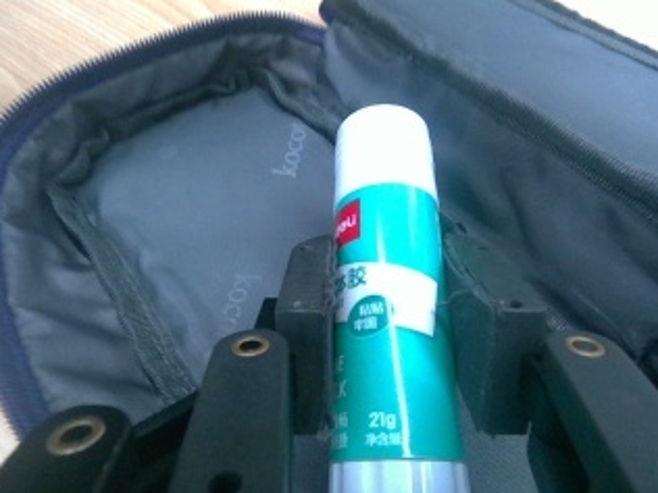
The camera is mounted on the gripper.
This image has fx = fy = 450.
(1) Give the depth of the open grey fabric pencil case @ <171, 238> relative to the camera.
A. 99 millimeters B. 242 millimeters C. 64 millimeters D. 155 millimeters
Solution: D
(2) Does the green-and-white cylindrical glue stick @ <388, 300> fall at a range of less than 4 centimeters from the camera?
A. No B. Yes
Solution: A
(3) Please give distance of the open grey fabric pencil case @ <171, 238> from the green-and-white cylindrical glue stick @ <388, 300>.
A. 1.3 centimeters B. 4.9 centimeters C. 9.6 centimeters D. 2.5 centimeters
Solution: C
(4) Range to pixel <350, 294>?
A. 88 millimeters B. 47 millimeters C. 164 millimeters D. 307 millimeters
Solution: A
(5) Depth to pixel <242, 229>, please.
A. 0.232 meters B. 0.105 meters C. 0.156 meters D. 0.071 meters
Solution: C
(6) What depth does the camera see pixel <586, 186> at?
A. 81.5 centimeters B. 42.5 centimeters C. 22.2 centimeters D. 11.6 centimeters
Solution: D
